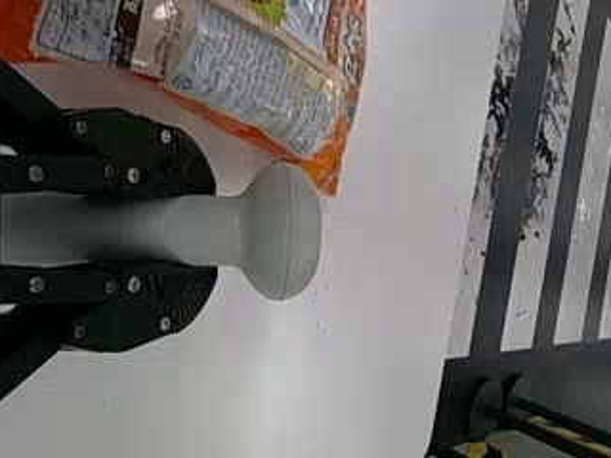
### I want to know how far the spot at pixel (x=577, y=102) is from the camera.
241.3 centimetres

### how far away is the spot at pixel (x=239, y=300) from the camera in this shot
32.9 centimetres

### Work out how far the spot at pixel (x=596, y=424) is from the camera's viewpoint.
336.3 centimetres

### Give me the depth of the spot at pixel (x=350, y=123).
31.4 centimetres

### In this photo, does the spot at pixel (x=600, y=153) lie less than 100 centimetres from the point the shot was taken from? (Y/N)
N

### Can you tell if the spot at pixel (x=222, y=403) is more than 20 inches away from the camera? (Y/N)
N

